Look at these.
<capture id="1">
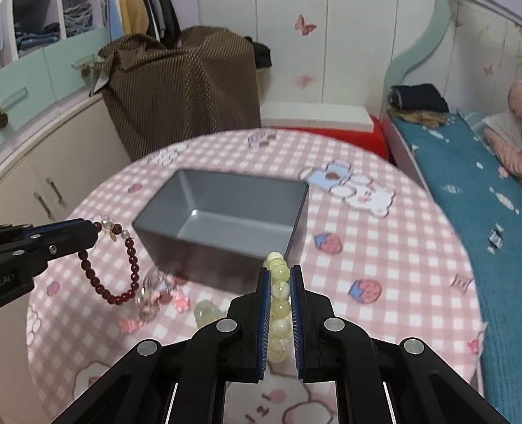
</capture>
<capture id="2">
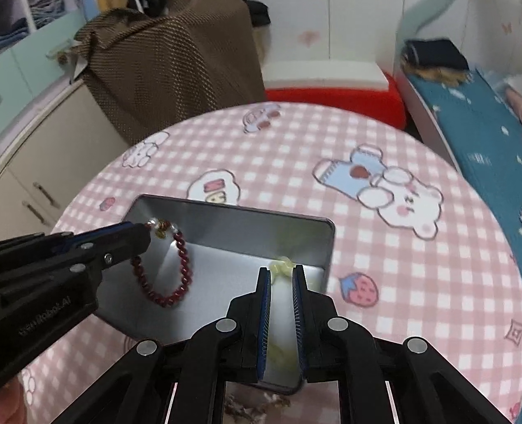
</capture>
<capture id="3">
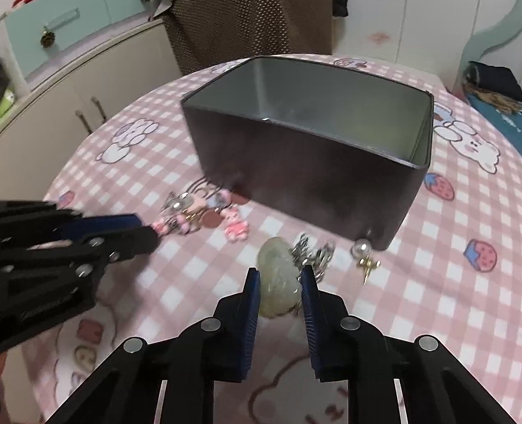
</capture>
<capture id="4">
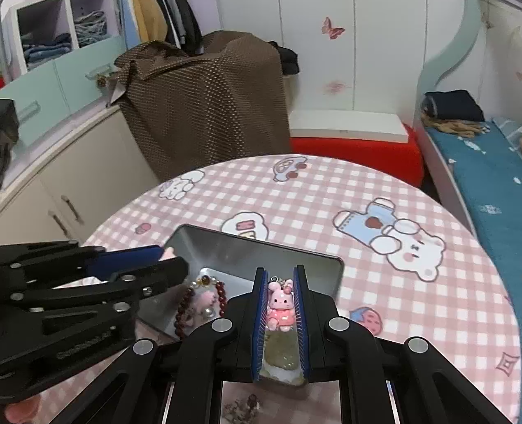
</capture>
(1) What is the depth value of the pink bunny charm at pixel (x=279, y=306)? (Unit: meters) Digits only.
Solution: 0.115
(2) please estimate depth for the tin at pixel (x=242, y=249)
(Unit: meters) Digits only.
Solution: 0.208
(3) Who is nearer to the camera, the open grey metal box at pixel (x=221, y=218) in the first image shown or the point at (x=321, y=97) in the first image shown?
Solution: open grey metal box at pixel (x=221, y=218) in the first image shown
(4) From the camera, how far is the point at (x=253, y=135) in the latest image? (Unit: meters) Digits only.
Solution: 0.878
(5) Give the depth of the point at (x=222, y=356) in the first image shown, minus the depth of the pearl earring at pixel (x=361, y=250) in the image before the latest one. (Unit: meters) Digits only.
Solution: -0.075
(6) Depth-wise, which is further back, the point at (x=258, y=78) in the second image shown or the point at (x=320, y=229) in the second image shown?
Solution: point at (x=258, y=78) in the second image shown
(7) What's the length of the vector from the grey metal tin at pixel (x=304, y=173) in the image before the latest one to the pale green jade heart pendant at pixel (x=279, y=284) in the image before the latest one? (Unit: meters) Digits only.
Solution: 0.058
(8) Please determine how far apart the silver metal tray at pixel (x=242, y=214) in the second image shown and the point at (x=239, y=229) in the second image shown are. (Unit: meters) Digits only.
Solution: 0.022
